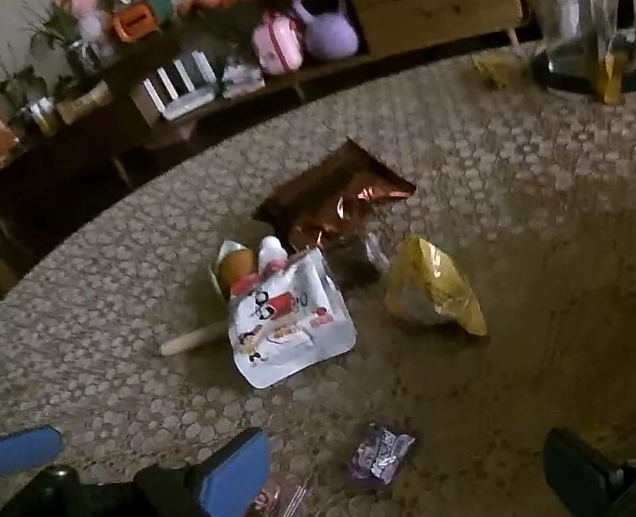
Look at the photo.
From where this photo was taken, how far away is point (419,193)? 0.389 m, roughly.
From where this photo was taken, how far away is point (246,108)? 1.890 m, roughly.
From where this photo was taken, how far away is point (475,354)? 0.266 m, roughly.
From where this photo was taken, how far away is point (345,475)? 0.246 m, roughly.
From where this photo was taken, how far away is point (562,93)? 0.422 m, roughly.
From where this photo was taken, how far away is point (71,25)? 1.766 m, roughly.
